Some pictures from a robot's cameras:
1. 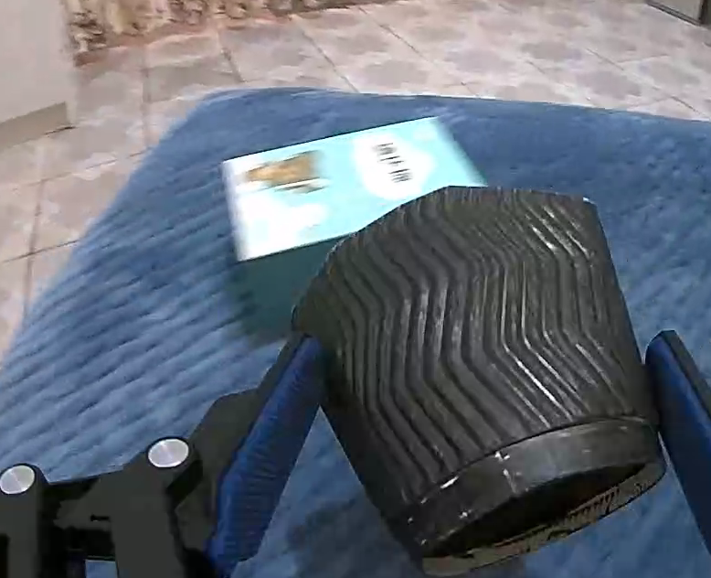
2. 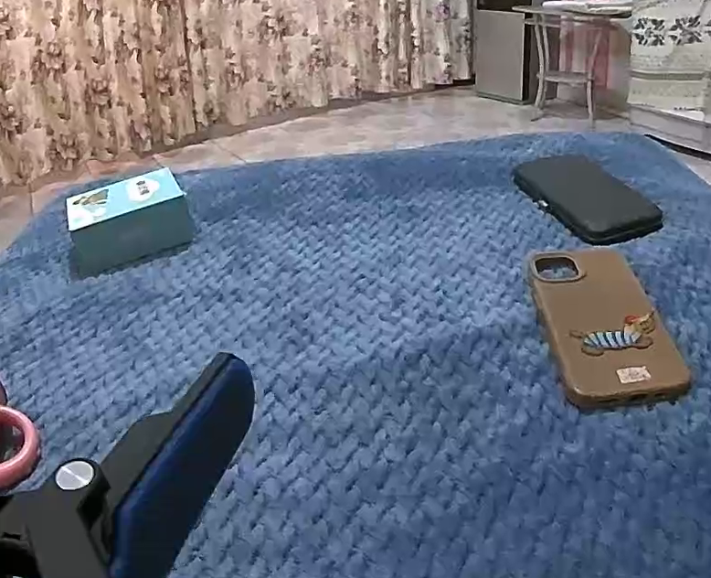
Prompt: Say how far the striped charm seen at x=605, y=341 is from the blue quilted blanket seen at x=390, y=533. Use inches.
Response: 6.8 in.

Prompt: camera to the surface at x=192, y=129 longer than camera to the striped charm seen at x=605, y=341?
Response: Yes.

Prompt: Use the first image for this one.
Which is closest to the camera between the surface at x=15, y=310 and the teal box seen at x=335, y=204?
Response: The teal box seen at x=335, y=204.

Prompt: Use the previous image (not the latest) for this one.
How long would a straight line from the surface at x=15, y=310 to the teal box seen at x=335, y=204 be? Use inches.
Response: 40.6 in.

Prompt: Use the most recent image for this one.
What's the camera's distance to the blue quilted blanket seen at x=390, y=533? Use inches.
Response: 9.3 in.

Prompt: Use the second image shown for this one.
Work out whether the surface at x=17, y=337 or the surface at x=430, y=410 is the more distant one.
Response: The surface at x=17, y=337.

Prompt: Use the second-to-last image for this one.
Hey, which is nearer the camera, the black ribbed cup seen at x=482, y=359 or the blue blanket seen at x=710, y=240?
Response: The black ribbed cup.

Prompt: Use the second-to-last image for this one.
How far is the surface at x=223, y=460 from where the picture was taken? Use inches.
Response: 3.2 in.

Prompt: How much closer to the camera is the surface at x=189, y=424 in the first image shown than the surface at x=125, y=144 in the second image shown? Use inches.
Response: 83.4 in.

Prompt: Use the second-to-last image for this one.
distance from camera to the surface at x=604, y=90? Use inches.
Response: 60.9 in.

